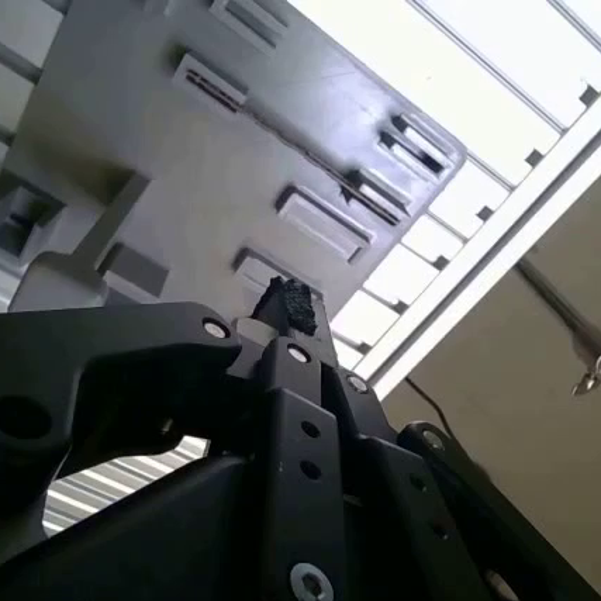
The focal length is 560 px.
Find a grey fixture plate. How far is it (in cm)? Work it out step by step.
Pixel: (109, 116)
Endpoints: (45, 68), (403, 233)
Apparent size = √((403 - 45)² + (233 - 68)²) = 394 px
True size ≈ 21.8 cm
Depth = focal length × true size / apparent size = 560 × 21.8 / 394 = 31.0 cm
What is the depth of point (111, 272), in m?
0.310
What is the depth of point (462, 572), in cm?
7.5
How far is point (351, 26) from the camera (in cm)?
28.4
